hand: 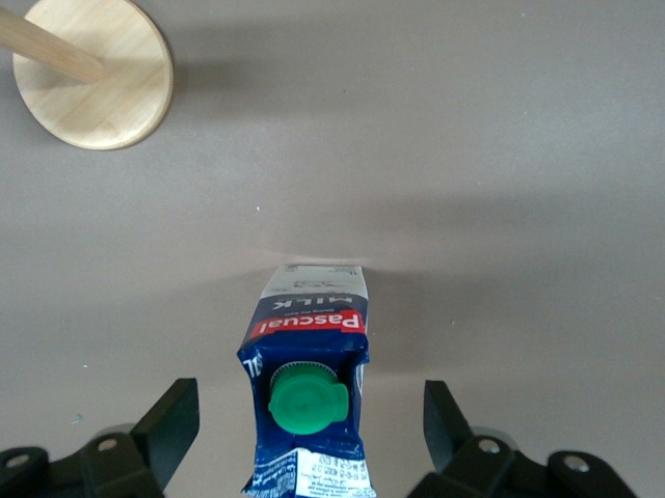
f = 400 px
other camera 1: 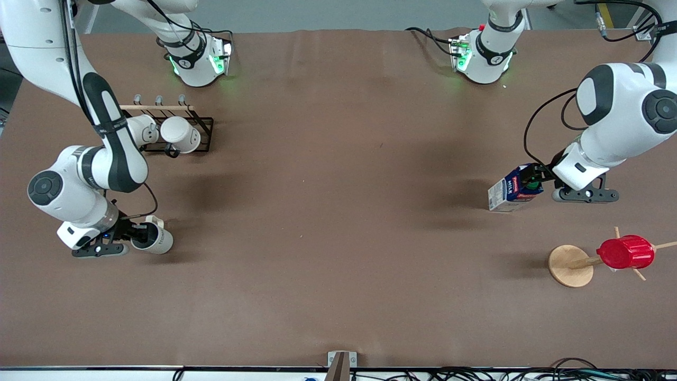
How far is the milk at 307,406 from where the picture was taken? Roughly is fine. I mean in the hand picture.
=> 18 cm
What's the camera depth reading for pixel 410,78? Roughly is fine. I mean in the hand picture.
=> 34 cm
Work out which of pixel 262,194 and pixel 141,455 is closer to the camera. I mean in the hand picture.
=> Pixel 141,455
